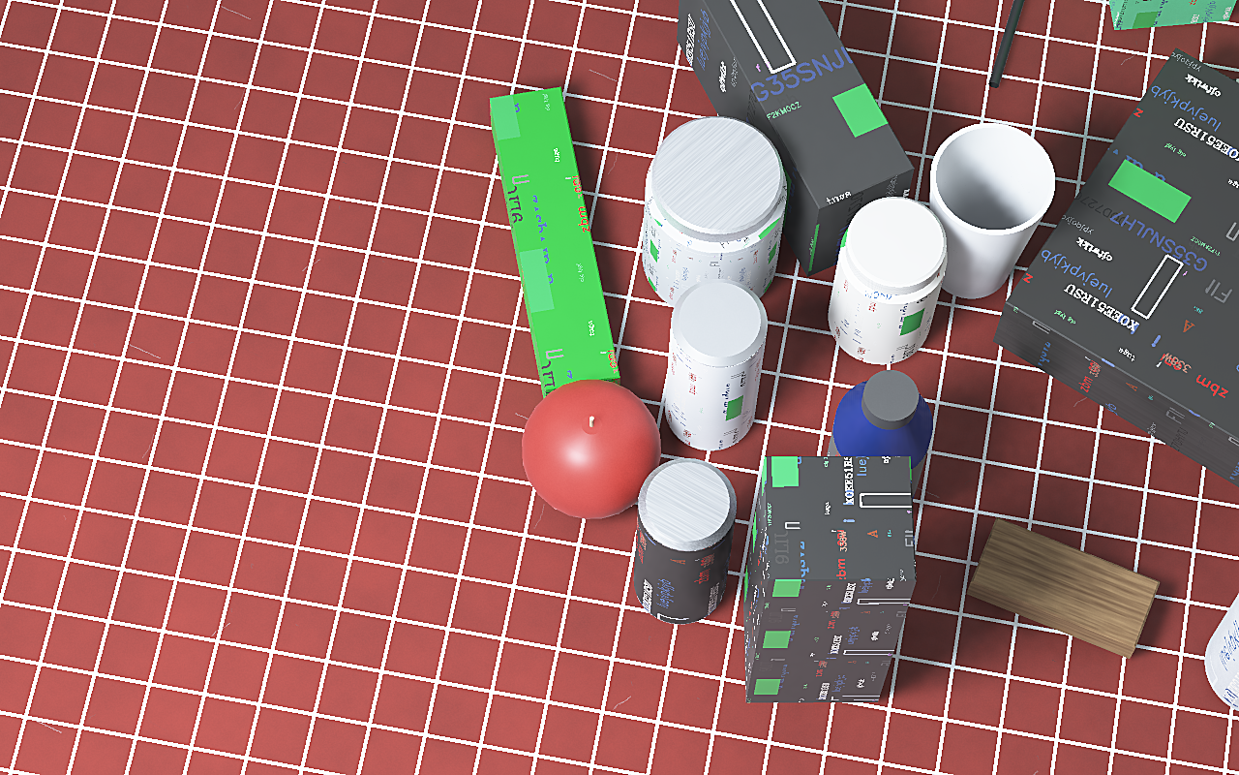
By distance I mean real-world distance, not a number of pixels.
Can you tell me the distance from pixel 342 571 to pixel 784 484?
32.3 centimetres

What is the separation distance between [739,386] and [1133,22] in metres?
0.389

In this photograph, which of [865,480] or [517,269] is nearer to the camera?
[865,480]

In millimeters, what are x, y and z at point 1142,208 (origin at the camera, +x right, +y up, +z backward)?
(307, 105, -1797)

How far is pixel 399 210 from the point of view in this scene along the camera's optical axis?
1.854m

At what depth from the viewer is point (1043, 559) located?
1.750m

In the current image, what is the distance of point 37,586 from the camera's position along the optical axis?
1759mm

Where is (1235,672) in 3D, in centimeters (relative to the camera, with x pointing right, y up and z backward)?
(34.1, -15.8, -169.4)

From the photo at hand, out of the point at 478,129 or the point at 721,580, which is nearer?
the point at 721,580

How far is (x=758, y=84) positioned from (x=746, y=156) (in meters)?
0.062

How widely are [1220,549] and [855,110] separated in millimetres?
331

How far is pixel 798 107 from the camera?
1777 millimetres

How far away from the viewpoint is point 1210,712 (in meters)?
1.740

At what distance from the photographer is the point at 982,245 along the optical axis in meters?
1.748

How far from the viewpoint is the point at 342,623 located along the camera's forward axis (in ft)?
5.751

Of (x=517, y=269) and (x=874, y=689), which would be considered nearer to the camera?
(x=874, y=689)

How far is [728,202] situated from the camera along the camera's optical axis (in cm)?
172.9
